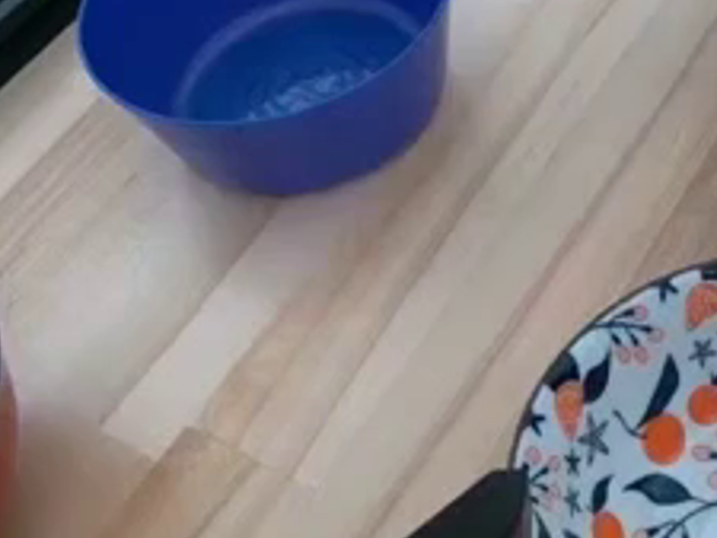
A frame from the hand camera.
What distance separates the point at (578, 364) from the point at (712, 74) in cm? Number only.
16
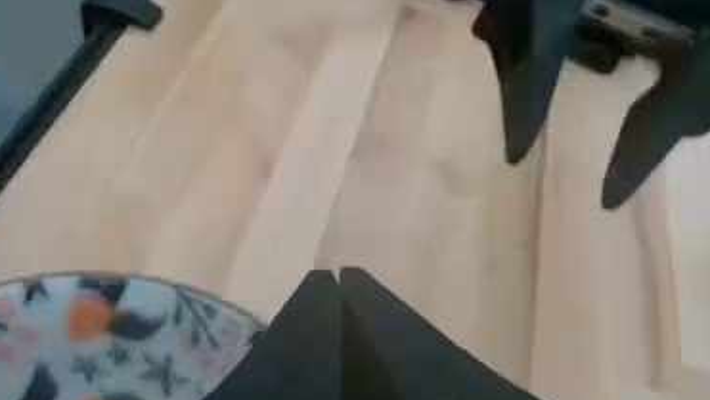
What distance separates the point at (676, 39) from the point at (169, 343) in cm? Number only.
22
